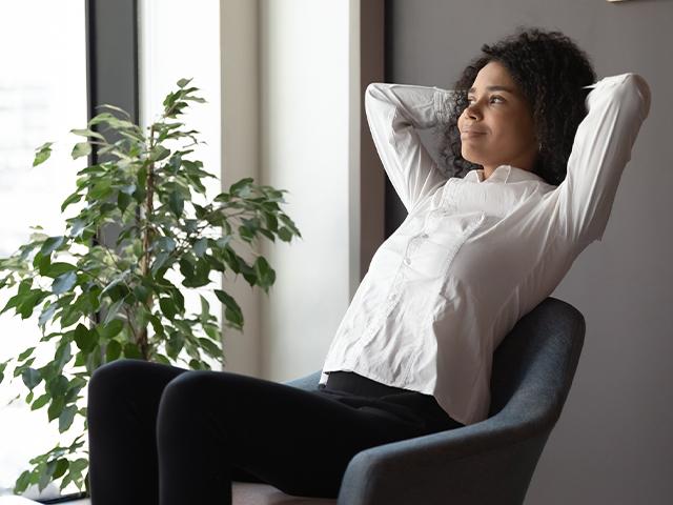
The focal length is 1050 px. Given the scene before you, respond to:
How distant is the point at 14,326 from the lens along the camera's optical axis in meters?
3.22

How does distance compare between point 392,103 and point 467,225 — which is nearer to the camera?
point 467,225

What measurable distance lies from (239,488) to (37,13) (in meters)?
1.92

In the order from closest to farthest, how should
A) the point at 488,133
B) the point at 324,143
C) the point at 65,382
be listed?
1. the point at 488,133
2. the point at 65,382
3. the point at 324,143

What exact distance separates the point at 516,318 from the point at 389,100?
2.29 ft

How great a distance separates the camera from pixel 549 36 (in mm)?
2174

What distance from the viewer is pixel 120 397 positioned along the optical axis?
1.79 meters

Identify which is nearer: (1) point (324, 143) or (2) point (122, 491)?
(2) point (122, 491)

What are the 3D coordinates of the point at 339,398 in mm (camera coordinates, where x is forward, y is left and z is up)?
(1873, -5, -259)

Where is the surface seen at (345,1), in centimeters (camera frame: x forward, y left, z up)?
(297, -3, 71)

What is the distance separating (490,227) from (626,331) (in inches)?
23.0

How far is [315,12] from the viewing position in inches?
122

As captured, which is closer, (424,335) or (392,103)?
(424,335)

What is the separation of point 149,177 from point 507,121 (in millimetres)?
980

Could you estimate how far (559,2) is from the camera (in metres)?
2.49

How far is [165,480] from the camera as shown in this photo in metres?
1.63

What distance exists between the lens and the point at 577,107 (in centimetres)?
209

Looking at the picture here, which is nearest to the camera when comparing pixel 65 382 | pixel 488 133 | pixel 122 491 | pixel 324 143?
pixel 122 491

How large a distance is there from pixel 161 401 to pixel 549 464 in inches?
49.5

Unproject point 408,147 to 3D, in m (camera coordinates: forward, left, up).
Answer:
(2.39, -0.16, 0.24)

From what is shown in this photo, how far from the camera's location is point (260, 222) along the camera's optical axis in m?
2.71

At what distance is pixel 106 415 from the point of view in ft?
5.83

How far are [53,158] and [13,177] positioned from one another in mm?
145
